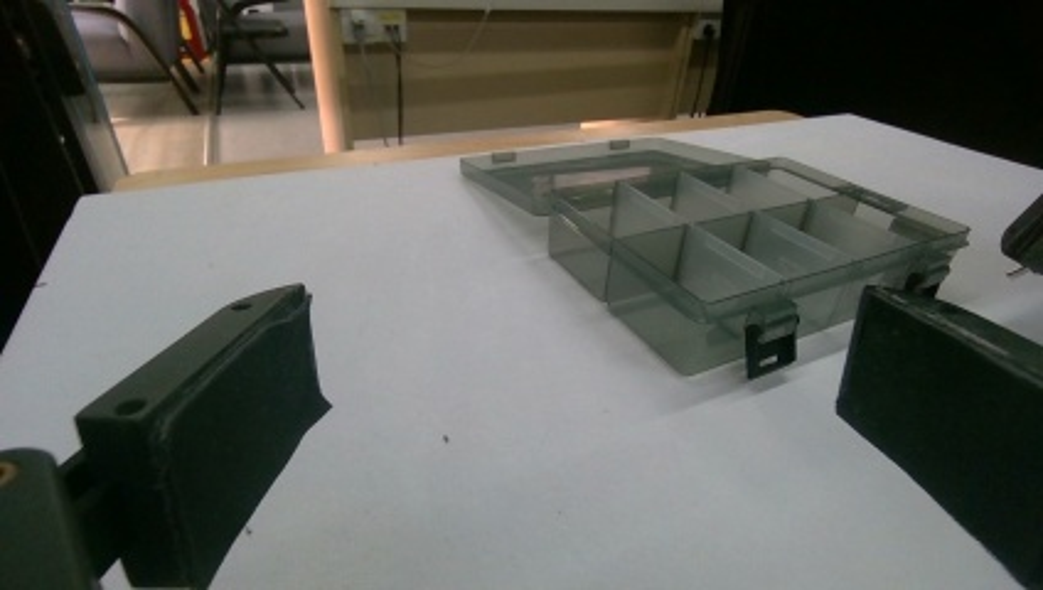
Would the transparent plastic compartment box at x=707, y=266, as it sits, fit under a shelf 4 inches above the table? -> Yes
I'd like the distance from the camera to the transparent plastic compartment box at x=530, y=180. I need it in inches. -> 17.0 inches
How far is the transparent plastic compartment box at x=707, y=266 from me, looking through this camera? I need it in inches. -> 10.7 inches
